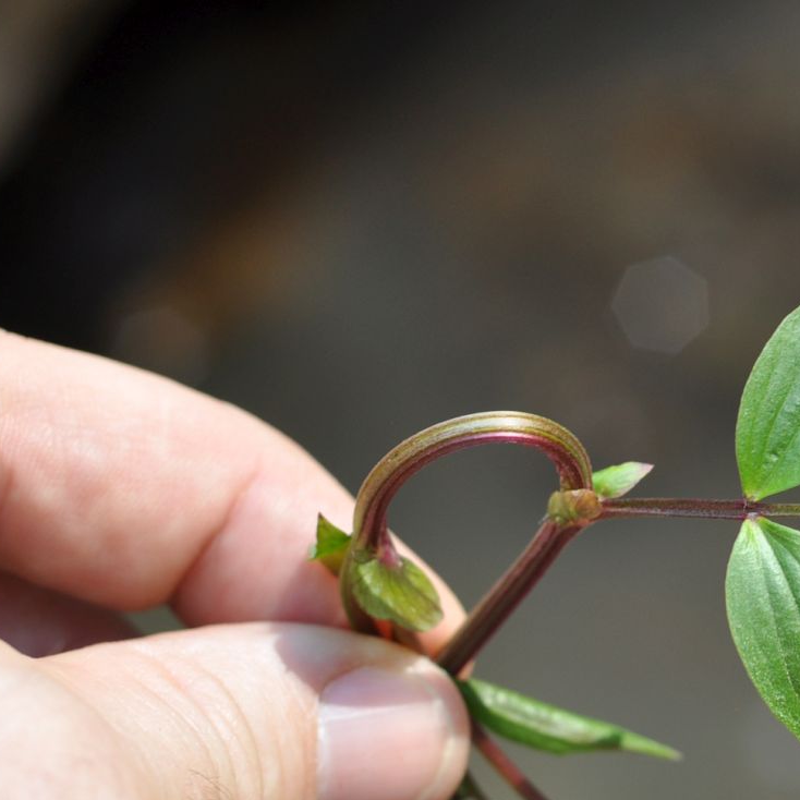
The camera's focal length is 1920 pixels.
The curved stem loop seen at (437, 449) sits 207 millimeters from the camera.
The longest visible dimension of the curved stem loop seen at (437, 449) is 31 millimeters.
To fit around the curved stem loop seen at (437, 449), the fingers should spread 21 millimeters.
